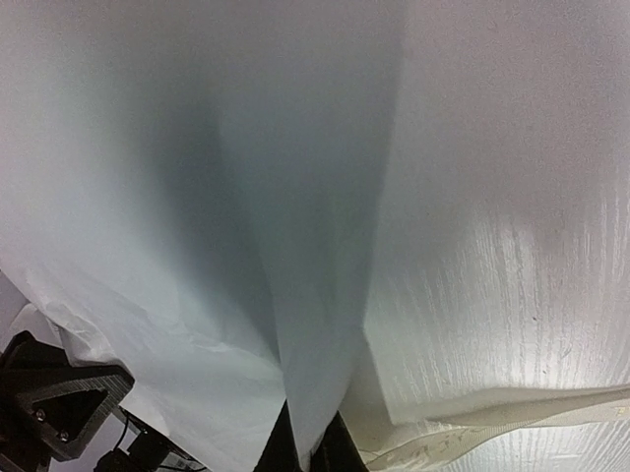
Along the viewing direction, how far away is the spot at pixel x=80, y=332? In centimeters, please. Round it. Roughly 15 centimeters.
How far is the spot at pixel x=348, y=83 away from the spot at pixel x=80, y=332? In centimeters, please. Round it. Roughly 18 centimeters.
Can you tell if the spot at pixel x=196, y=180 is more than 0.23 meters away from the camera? No.
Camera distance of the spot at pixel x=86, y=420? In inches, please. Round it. Roughly 6 inches.
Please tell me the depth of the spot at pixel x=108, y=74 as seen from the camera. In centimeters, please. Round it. Roughly 10 centimeters.
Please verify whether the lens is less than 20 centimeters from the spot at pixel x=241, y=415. Yes.
